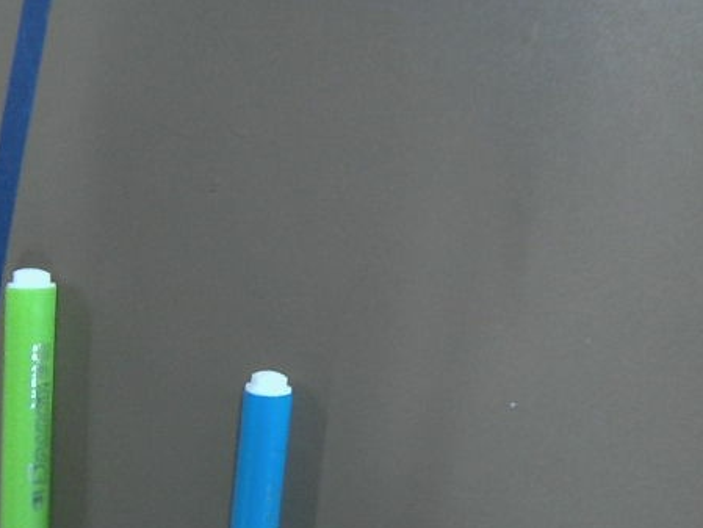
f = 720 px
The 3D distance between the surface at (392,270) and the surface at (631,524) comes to 11.7 centimetres.
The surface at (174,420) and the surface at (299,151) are 10.3 centimetres apart.
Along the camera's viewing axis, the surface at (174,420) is 25.6 centimetres out.
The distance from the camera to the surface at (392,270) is 24.8 centimetres.
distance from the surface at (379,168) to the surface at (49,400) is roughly 13.7 centimetres
